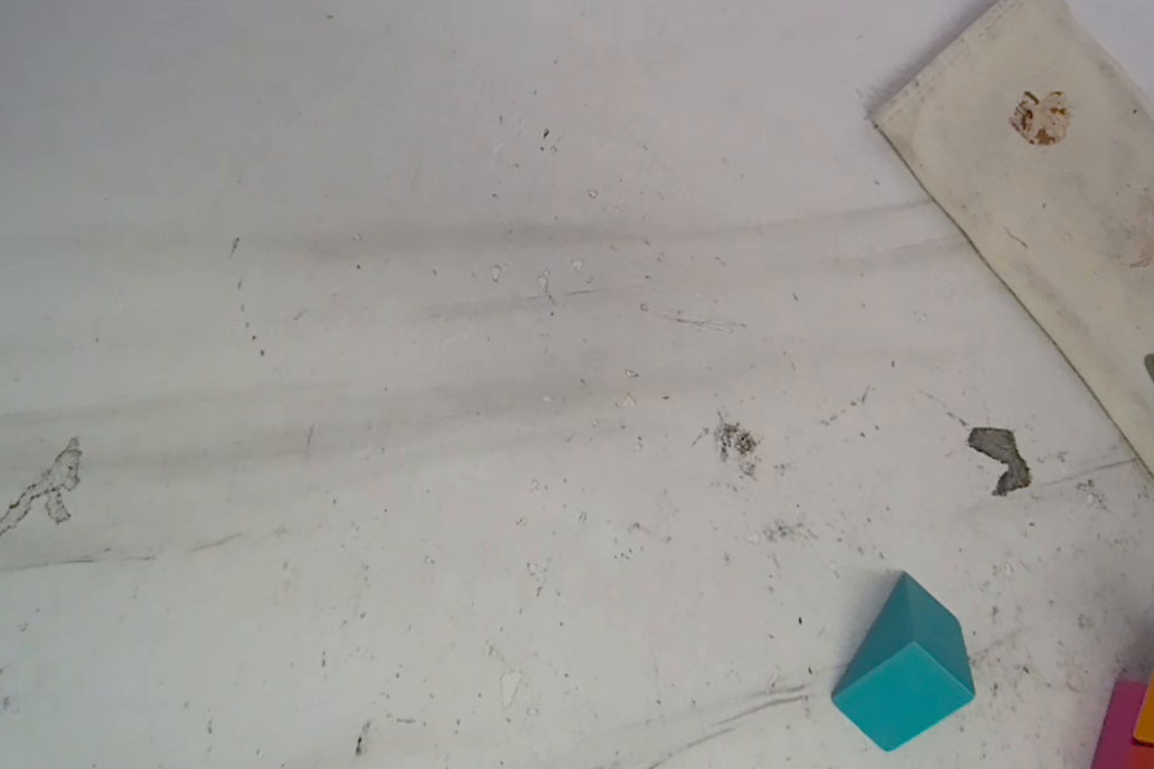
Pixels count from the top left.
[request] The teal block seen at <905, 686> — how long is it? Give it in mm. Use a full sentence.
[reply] The estimated length of the teal block seen at <905, 686> is 55 mm.
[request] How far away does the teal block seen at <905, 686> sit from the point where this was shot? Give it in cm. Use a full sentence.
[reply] The depth of the teal block seen at <905, 686> is 29.6 cm.
